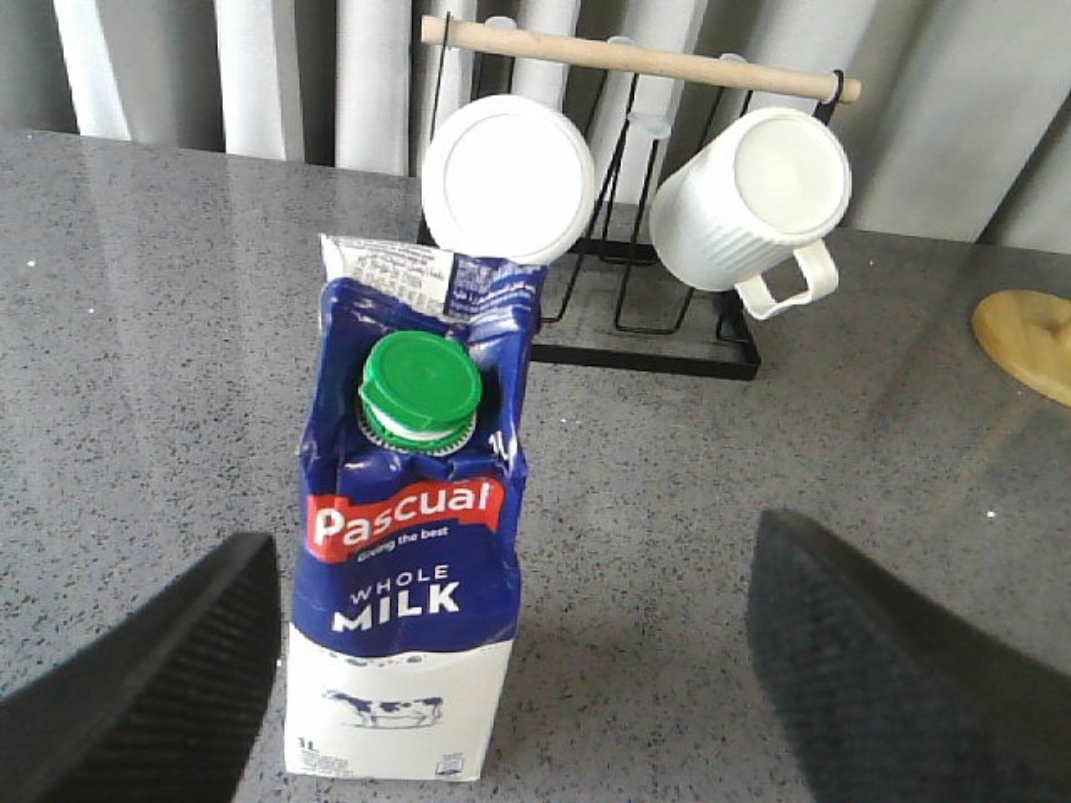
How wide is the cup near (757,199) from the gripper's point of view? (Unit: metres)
0.114 m
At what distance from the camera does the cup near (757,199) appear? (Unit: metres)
0.422 m
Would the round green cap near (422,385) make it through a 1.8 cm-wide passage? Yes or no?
no
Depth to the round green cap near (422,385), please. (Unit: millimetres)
206 mm
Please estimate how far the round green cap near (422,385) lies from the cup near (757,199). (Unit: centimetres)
27.4 cm
